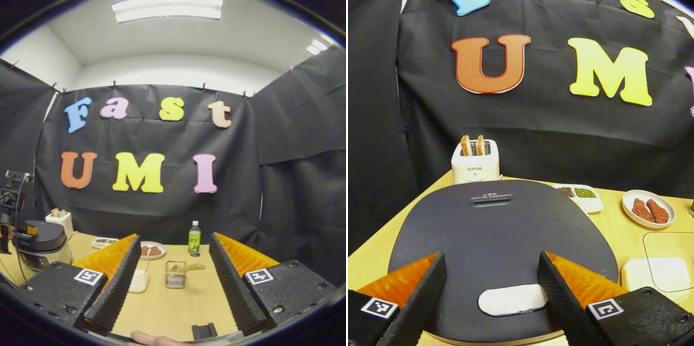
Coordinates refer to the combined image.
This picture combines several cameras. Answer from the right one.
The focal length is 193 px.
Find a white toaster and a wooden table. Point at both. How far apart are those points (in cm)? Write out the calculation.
White toaster: at (475, 164), depth ~ 46.6 cm
Wooden table: at (647, 246), depth ~ 35.2 cm
Gap in the image plane ~ 48.4 cm
Depth gap = 46.6 - 35.2 = 11.4 cm
Total distance = sqrt(gap in the image plane**2 + depth gap**2) = sqrt(48.4**2 + 11.4**2) = 49.7 cm
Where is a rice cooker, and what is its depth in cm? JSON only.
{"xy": [502, 246], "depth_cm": 16.4}
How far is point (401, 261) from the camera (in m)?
0.141
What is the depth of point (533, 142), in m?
0.694
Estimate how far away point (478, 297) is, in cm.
11.6
